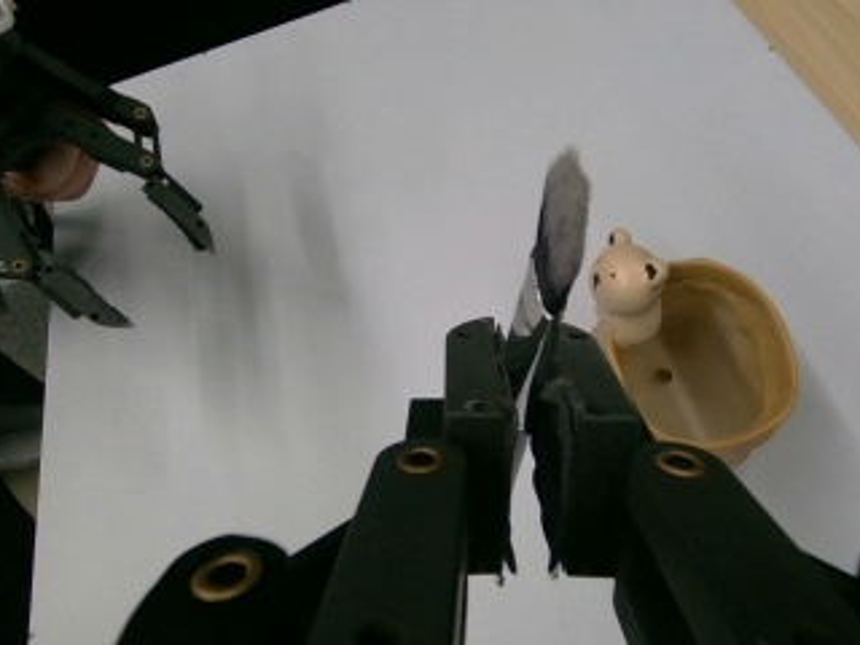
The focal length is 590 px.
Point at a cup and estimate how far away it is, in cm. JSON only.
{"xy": [705, 358], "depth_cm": 27.5}
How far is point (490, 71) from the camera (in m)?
0.410
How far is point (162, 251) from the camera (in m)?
0.389
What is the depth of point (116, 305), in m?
0.377
